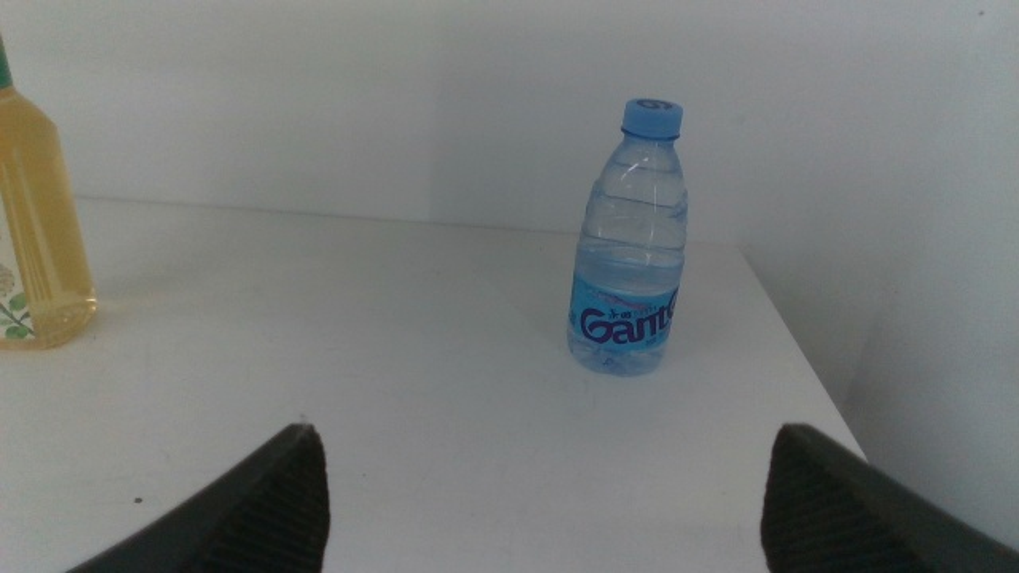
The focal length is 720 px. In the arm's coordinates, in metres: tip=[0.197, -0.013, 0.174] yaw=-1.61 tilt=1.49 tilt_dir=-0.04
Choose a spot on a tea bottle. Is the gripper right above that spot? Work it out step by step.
Tea bottle: at (34, 239)
Spot straight below the gripper: below the image
Error right in the image: about -0.264 m
Error up in the image: about 0.274 m
Image right, in the arm's axes = (cos(yaw), sin(yaw)) = (cos(-1.61), sin(-1.61)) = (-0.039, -0.999)
Image up, in the arm's axes = (-sin(yaw), cos(yaw)) = (0.999, -0.039)
Move = error right * image right + error up * image up = -0.264 * (-0.039, -0.999) + 0.274 * (0.999, -0.039) = (0.284, 0.253) m
New position = tip + move = (0.197, -0.013) + (0.284, 0.253) = (0.481, 0.240) m
Length of the move = sqrt(0.284^2 + 0.253^2) = 0.380 m
Lined up (within 0.02 m)? 0.380 >= 0.02, so no
